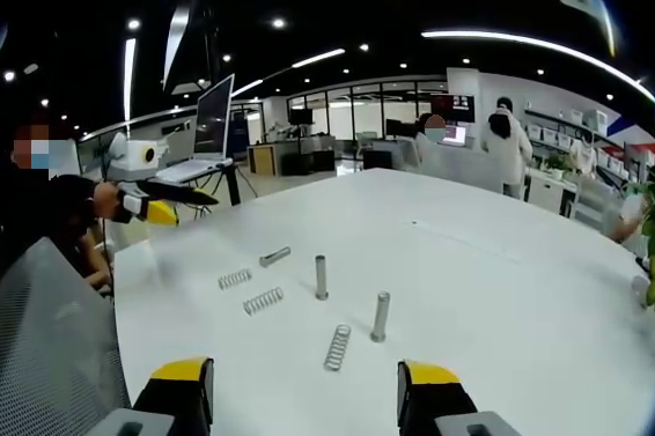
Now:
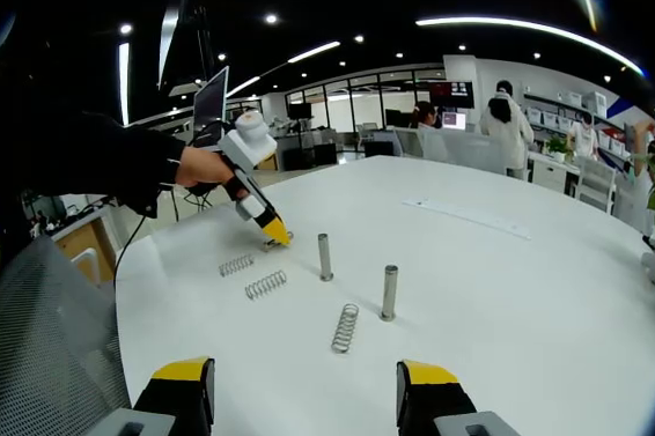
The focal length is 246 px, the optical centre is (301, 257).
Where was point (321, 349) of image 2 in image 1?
[314, 367]
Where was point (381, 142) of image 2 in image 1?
[380, 152]
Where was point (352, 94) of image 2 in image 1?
[353, 101]
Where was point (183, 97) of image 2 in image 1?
[185, 96]
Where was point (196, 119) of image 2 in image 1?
[198, 122]
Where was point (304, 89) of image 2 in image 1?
[307, 94]
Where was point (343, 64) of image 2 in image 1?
[346, 71]
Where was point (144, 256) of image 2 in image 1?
[142, 263]
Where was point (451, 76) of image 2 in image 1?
[454, 89]
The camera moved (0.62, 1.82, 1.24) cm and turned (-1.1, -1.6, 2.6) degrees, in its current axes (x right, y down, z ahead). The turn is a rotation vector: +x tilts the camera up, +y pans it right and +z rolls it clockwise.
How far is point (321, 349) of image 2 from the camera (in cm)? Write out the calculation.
In image 1: (314, 367)
Lens distortion: too large to triangulate
Depth: about 20.9 cm
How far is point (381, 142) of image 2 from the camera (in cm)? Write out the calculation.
In image 1: (380, 152)
Lens distortion: too large to triangulate
Depth: about 392.0 cm
